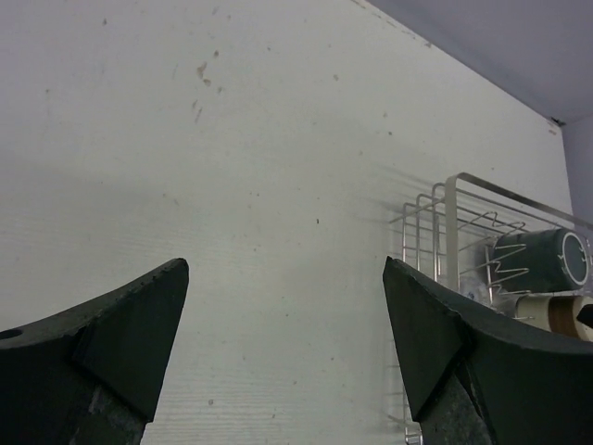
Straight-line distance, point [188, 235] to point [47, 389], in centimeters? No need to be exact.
My estimate is 27 centimeters.

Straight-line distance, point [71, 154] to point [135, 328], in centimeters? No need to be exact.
My estimate is 26 centimeters.

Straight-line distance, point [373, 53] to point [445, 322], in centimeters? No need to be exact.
My estimate is 52 centimeters.

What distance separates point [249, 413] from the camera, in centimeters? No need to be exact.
It's 33 centimeters away.

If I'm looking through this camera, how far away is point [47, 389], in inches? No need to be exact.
Roughly 3 inches from the viewpoint.

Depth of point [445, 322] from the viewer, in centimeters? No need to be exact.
About 9 centimeters.

